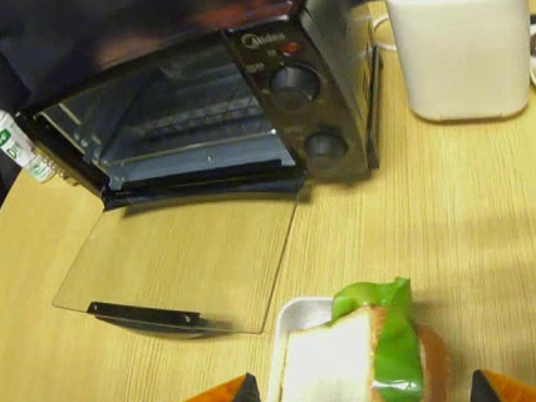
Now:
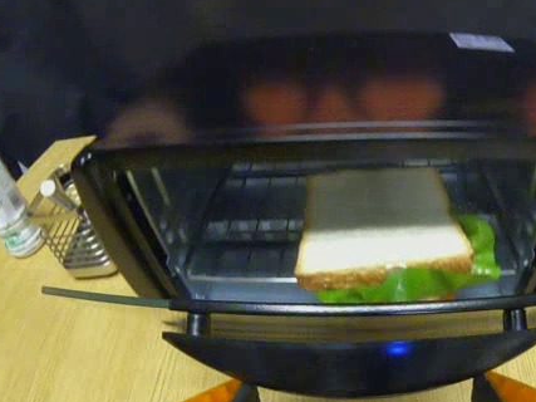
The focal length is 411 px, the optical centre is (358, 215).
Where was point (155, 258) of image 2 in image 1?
[79, 159]
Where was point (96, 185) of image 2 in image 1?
[32, 127]
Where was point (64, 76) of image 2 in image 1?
[72, 41]
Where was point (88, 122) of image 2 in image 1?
hidden
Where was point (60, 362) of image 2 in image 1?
[60, 240]
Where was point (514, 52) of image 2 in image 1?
out of view
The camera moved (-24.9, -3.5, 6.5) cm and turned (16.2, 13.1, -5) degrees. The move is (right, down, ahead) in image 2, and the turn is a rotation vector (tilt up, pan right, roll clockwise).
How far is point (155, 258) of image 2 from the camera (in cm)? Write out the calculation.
Same point in image 1: (79, 159)
Lens distortion: too large to triangulate
Depth ~ 23.3 cm
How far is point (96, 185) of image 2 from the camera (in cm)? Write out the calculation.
Same point in image 1: (32, 127)
Lens distortion: too large to triangulate
Depth ~ 18.4 cm
